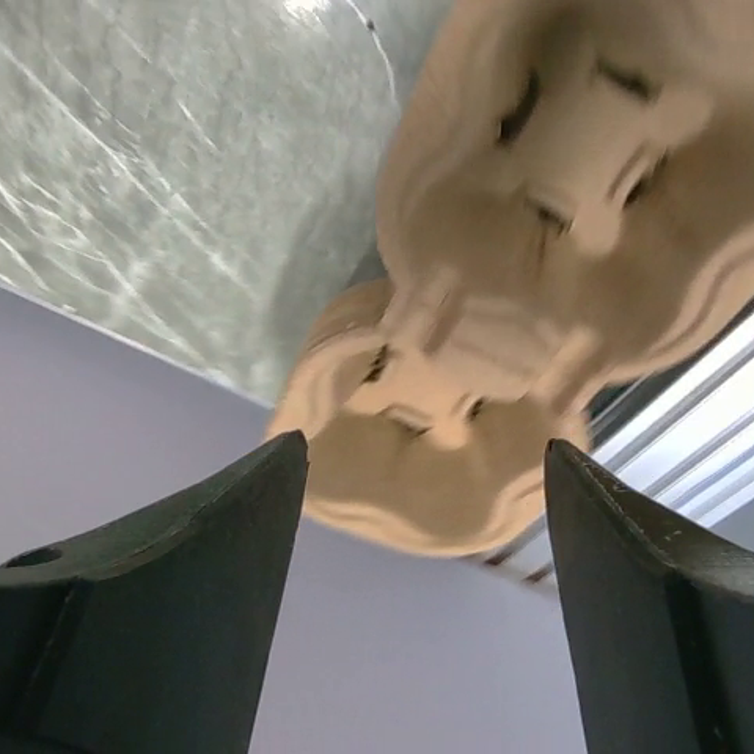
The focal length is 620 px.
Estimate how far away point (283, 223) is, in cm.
23.8
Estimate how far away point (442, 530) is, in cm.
25.0
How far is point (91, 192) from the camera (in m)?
0.234
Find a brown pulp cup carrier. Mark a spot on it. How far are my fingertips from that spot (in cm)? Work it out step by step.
Where the fingertips would meet: at (424, 454), depth ≈ 14.9 cm
Brown pulp cup carrier: at (605, 168), depth ≈ 18.8 cm
Forward = object depth − fingertip depth = 18.8 − 14.9 = 3.9 cm
Right of the fingertips ≈ 5.4 cm
Down from the fingertips ≈ -8.3 cm
Distance = √(forward² + right² + down²) = √(3.9² + 5.4² + (-8.3)²) = 10.6 cm
